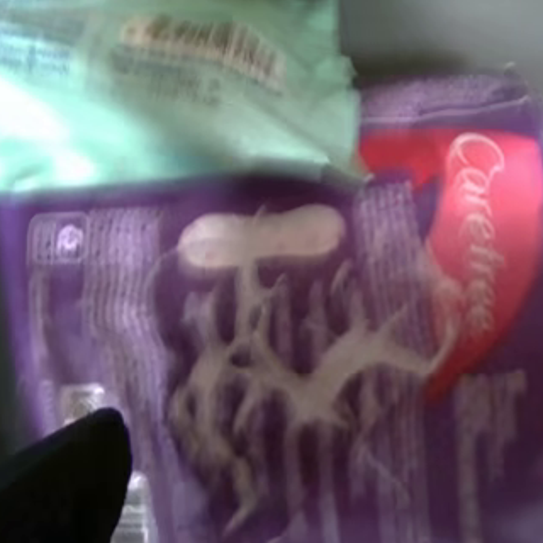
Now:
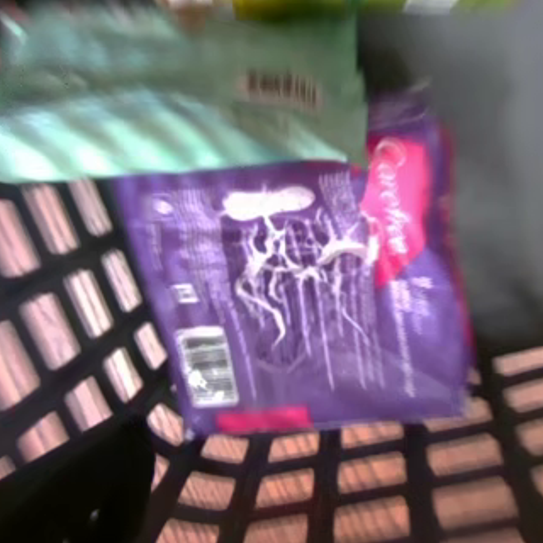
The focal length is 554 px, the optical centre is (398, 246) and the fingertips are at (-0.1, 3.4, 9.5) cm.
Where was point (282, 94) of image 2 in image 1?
[212, 46]
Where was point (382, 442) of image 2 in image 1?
out of view
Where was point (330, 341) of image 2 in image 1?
[339, 504]
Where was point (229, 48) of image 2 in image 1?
out of view
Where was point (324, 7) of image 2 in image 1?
out of view
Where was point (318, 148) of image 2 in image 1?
[274, 139]
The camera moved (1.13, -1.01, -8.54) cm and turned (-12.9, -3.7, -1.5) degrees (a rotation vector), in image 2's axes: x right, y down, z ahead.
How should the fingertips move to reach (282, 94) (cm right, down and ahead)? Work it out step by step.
Match in image 1: (212, 46)
Lens distortion: small
With the camera's turn undone = (212, 46) rotated by (12.9, 3.7, 1.5) degrees = (239, -109)
Disparity in y = -109 - 94 = -203 px
Pixels from centre = -109 - 246 = -355 px
Depth = (focal length * move down - pixels from centre * move ahead) / disparity = (554 * (-1.01) - (-355) * (-8.54)) / (-203) = (-559.54 - 3031.7) / (-203) = -3591.24 / (-203) = 17.7 cm
Right of the camera = (x - centre x) * depth / focal length = (282 - 398) * 17.7 / 554 = -3.7 cm
Down from the camera = (y - centre y) * depth / focal length = (94 - 246) * 17.7 / 554 = -4.9 cm
Offset = (right, down, depth) - fingertips = (-3.7, -4.9, 17.7) - (-0.1, 3.4, 9.5) = (-3.6, -8.3, 8.2) cm
Would the fingertips close on that exact spot? no
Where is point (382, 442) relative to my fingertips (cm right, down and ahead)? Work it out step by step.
Match in image 1: out of view, so can't triangulate
Depth: about 22.1 cm
Right of the camera = (x - centre x) * depth / focal length = (382 - 398) * 22.1 / 554 = -0.6 cm
Down from the camera = (y - centre y) * depth / focal length = (442 - 246) * 22.1 / 554 = 7.8 cm
Offset = (right, down, depth) - fingertips = (-0.6, 7.8, 22.1) - (-0.1, 3.4, 9.5) = (-0.5, 4.4, 12.6) cm
Would the fingertips close on that exact spot? no
